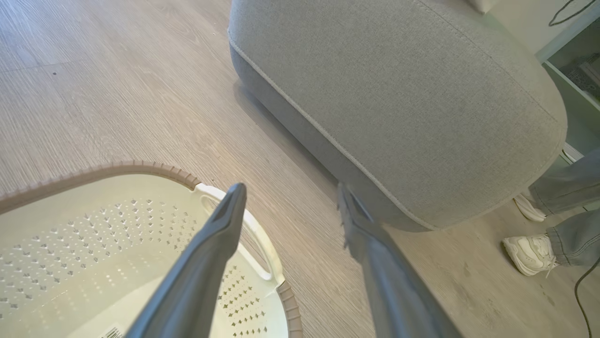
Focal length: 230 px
Input: What's the distance to the spot at (389, 220) from the camera position, in millimetres?
Output: 424
Input: How far off is the spot at (389, 220) from the spot at (490, 160), in millimetres?
Output: 194
Input: depth check: the spot at (82, 90) vs the spot at (465, 32), which is farther
Output: spot at (82, 90)
